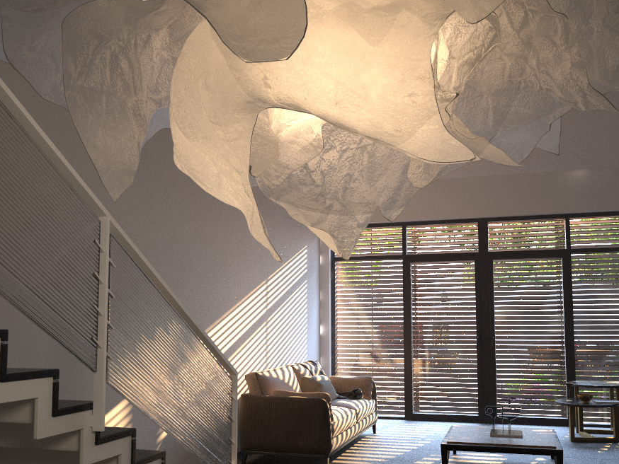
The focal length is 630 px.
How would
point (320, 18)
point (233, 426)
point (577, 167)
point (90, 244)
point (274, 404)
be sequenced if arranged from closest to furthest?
1. point (320, 18)
2. point (90, 244)
3. point (233, 426)
4. point (274, 404)
5. point (577, 167)

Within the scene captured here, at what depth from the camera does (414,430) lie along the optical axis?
26.3 ft

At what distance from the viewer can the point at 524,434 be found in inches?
233

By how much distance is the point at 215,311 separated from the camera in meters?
6.11

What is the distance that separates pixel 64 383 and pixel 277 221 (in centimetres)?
418

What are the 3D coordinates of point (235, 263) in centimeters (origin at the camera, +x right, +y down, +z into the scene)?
(-78, 33, 662)

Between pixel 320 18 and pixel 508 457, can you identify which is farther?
pixel 508 457

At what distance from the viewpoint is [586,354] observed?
838 cm

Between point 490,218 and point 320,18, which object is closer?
point 320,18

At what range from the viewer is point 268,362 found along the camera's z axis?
7.34 meters

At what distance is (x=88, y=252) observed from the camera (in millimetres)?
2846

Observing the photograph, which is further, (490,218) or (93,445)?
(490,218)

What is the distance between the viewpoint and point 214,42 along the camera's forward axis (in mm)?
729

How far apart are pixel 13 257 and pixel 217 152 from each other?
1.95 metres

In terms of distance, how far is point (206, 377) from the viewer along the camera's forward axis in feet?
12.6

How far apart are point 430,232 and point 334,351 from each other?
2296mm

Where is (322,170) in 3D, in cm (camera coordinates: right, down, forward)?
(2, -10, 104)

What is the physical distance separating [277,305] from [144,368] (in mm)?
4562

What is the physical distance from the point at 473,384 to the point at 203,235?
486cm

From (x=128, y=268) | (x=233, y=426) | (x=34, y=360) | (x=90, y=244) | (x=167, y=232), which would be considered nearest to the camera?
(x=90, y=244)

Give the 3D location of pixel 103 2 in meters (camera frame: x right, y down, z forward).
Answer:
(-0.24, -0.26, 0.75)

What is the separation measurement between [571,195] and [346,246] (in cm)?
843

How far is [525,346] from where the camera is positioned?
340 inches
